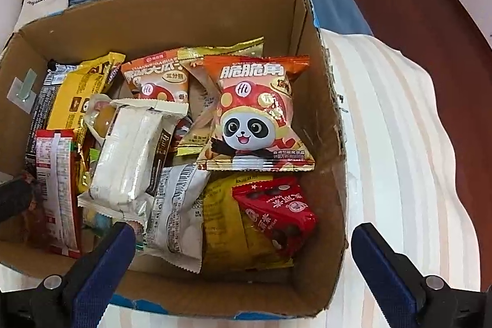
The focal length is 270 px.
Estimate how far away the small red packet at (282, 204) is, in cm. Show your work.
Actual size ≈ 4.2 cm
Opposite edges: (256, 227), (301, 189)
Size in the image = √((301 − 256)² + (227 − 189)²) = 59 px
Distance = focal length × actual size ÷ size in the image = 270 × 4.2 ÷ 59 = 19.2 cm
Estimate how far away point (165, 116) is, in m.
0.223
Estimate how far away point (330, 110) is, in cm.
16.3
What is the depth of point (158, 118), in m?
0.218
